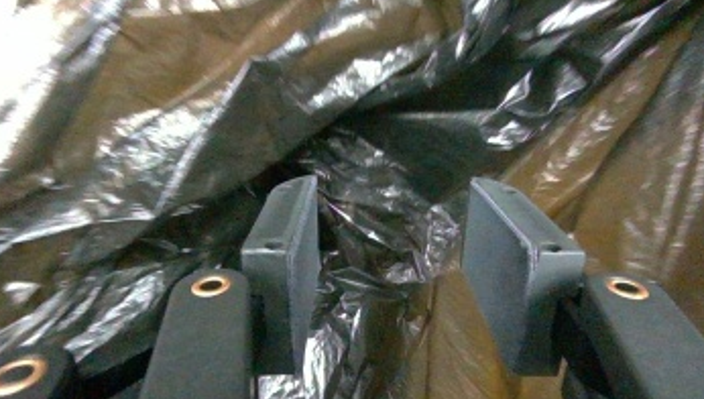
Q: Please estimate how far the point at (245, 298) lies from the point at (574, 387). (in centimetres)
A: 5.4 cm
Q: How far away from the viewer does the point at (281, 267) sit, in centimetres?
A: 7.6 cm
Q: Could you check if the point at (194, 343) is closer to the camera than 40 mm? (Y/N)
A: N
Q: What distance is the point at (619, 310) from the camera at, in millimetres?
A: 65 mm
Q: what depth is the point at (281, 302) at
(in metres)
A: 0.077 m
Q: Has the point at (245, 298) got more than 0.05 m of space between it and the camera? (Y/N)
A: Y
